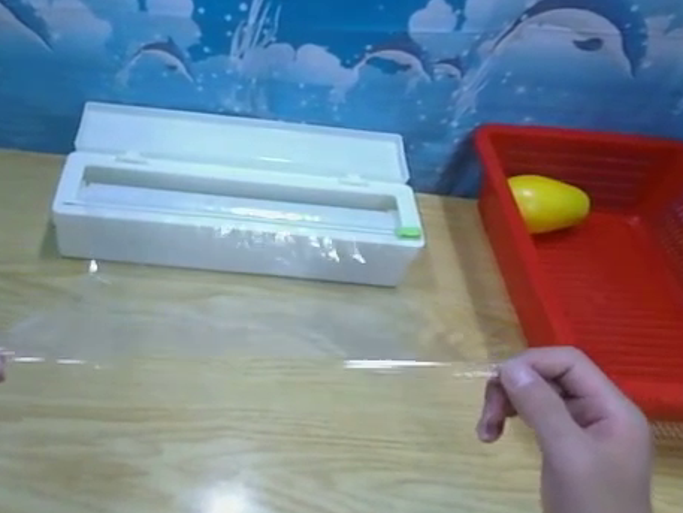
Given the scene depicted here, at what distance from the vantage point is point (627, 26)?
719 mm

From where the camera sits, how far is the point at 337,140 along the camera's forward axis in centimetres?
74.3

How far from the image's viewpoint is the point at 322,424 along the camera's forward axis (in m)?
0.61

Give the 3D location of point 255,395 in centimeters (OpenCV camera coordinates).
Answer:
(-7.4, 13.0, 61.0)

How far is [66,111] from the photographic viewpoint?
0.71 meters

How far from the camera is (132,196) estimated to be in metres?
0.64

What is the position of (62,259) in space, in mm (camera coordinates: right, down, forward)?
(-270, 5, 661)

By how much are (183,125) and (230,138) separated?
0.05m

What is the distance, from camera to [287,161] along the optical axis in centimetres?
71.1

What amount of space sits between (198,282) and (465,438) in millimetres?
283

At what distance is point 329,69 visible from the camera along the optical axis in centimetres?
69.1

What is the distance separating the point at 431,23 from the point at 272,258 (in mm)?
286

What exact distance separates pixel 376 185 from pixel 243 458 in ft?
1.04

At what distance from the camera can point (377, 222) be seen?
2.271ft

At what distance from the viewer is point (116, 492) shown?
0.53 meters

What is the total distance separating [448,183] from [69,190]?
43.5 centimetres

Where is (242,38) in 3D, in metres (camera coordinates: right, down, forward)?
(-0.093, -0.230, 0.654)
